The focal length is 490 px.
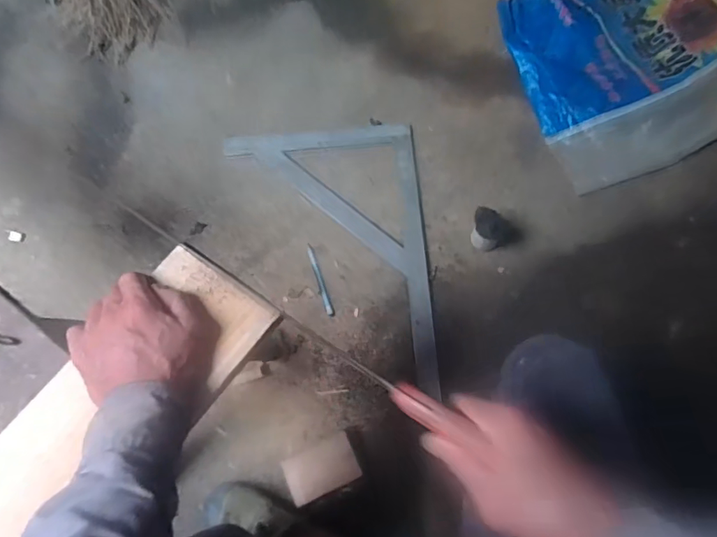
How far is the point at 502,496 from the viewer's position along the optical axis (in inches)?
12.90

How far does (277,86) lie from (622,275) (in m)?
0.83

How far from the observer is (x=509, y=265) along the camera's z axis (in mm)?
968

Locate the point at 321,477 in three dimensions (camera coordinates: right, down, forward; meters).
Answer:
(-0.057, 0.350, 0.847)

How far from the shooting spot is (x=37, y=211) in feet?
3.55

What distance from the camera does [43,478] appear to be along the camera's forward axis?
1.472 feet

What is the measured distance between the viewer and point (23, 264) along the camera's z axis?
1054 mm

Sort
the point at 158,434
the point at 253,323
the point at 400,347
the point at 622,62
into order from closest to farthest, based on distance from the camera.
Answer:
the point at 158,434
the point at 253,323
the point at 400,347
the point at 622,62

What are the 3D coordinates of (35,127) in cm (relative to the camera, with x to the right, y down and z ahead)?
(-68.7, -30.6, 112.0)

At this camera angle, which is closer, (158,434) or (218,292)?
(158,434)

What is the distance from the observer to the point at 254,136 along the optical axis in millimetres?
1067

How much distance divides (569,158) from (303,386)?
27.55 inches

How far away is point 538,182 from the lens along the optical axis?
987 millimetres

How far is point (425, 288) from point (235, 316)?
0.54 m

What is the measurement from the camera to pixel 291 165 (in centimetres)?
103.5

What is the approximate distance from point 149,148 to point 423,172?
584mm

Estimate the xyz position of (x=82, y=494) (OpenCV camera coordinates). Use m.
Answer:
(-0.179, 0.148, 0.346)

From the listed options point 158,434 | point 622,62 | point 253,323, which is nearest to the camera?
point 158,434

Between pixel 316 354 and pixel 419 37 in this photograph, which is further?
pixel 419 37

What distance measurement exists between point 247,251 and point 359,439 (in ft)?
1.41

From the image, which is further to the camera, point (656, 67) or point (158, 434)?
point (656, 67)

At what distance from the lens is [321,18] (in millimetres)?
1117

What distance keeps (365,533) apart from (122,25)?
45.64 inches
